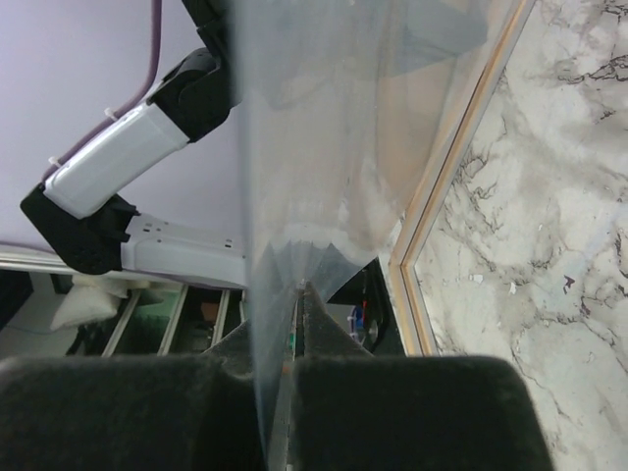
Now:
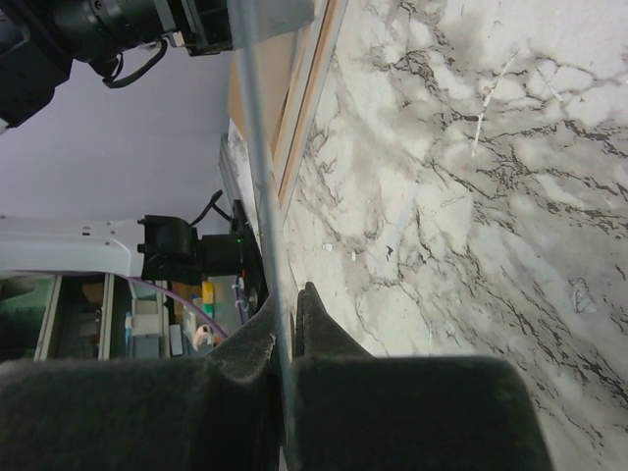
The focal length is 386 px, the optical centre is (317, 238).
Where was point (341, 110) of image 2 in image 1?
[509, 131]
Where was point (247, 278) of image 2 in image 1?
[368, 309]
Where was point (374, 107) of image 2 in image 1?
[556, 124]
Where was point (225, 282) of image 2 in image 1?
[342, 312]
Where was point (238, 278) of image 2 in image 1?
[357, 309]
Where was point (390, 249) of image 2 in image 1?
[569, 280]
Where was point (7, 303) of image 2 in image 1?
[142, 309]
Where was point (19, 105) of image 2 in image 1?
[201, 123]
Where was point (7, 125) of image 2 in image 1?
[188, 140]
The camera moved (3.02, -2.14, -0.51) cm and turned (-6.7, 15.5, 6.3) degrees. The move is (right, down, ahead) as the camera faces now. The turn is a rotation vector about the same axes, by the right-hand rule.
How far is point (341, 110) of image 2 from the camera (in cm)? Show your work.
Same point in image 1: (509, 131)
Lens distortion: small
Corrected for the turn = (509, 131) rotated by (6.7, -15.5, -6.3) degrees = (383, 78)
Shift in x = 383 - 341 = 42 px
Pixels from centre = 383 - 317 = 66 px
Depth = (focal length · move right - pixels from centre · move ahead) / shift = (386 · 3.02 - 66 · (-0.51)) / 42 = (1165.72 - (-33.66)) / 42 = 1199.38 / 42 = 28.6 cm
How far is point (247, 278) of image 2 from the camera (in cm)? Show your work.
Same point in image 1: (368, 309)
Lens distortion: small
Corrected for the turn = (368, 309) rotated by (6.7, -15.5, -6.3) degrees = (268, 263)
Shift in x = 268 - 247 = 21 px
Pixels from centre = 268 - 317 = -49 px
Depth = (focal length · move right - pixels from centre · move ahead) / shift = (386 · 3.02 - (-49) · (-0.51)) / 21 = (1165.72 - 24.99) / 21 = 1140.73 / 21 = 54.3 cm
